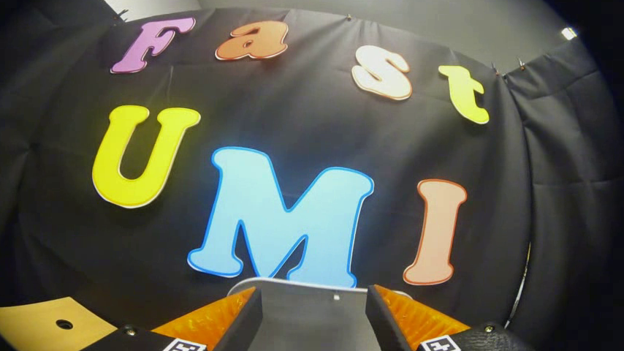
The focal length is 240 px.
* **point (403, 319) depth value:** 0.092 metres
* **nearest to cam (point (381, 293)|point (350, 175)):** Point (381, 293)
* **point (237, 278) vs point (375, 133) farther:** Point (375, 133)
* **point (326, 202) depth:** 0.478 metres
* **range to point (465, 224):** 0.503 metres
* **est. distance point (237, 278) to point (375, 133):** 0.485 metres
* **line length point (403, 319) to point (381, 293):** 0.035 metres
